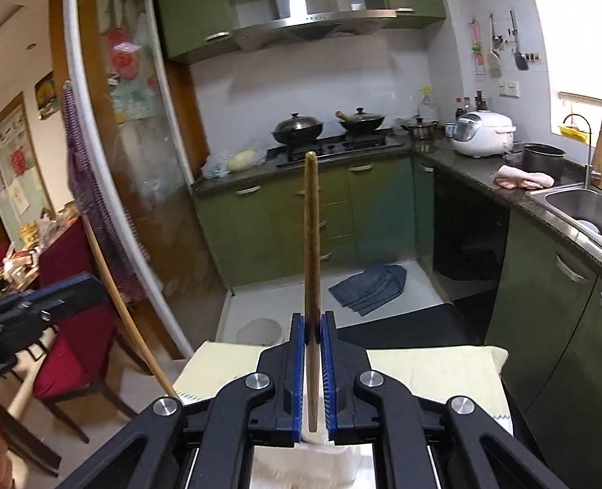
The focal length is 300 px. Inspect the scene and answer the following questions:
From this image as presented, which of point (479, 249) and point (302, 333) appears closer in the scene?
point (302, 333)

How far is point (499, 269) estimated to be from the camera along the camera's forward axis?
35.38 inches

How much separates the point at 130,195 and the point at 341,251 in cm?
127.7

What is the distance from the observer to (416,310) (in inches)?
60.79

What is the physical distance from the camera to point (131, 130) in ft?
3.47

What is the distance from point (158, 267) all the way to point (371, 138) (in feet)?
4.64

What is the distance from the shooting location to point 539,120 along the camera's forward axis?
3.268 feet

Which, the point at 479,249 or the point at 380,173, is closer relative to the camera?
the point at 479,249

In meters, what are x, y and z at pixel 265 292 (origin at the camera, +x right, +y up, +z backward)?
(-0.240, -0.326, -1.969)

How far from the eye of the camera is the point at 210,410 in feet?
0.22

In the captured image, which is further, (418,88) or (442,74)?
(418,88)

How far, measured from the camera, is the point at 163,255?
1.22 m

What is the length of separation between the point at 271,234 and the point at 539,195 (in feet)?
4.68

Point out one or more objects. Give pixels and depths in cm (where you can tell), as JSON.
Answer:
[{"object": "cloth-covered tabletop", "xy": [434, 362], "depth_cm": 44.5}, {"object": "white utensil holder", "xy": [310, 462], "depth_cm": 26.2}, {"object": "double sink", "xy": [597, 219]}]

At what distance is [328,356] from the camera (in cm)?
9.3

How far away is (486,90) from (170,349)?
2408 mm

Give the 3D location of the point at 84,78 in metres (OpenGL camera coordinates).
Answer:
(-0.743, 0.576, -0.682)

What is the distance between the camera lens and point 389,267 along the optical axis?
192.0 cm
